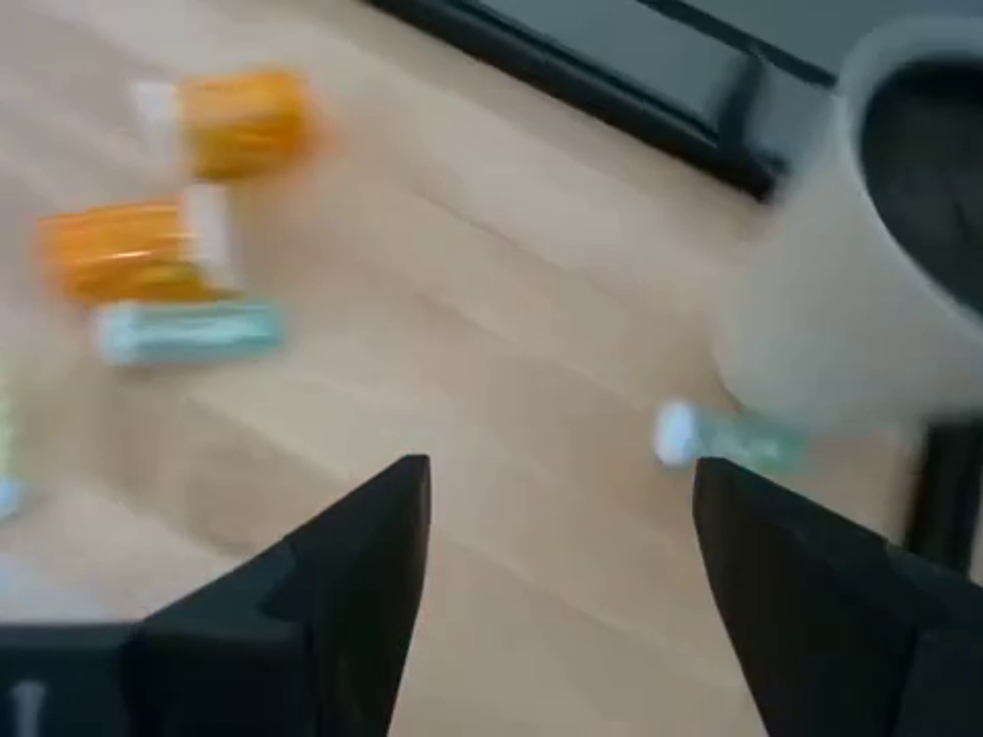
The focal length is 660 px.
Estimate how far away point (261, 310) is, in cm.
29.2
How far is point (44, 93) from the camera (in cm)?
31.9
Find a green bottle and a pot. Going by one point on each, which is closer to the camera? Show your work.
Green bottle: at (728, 435), depth ≈ 30.4 cm
Pot: at (965, 244), depth ≈ 20.2 cm
Compare the depths: 20.2 < 30.4
Closer to the camera: pot
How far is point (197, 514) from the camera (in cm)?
26.0
